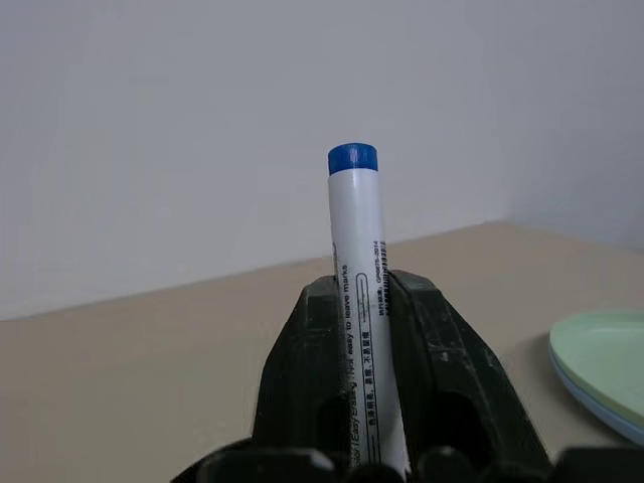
Camera-wise, the spot at (574, 355) or the spot at (542, 210), which is closer?
Answer: the spot at (574, 355)
hey which is further back, the spot at (276, 354) or the spot at (551, 445)
Answer: the spot at (551, 445)
How far away does the spot at (589, 450) sit from the point where this was shot, in mm?
Answer: 50 mm
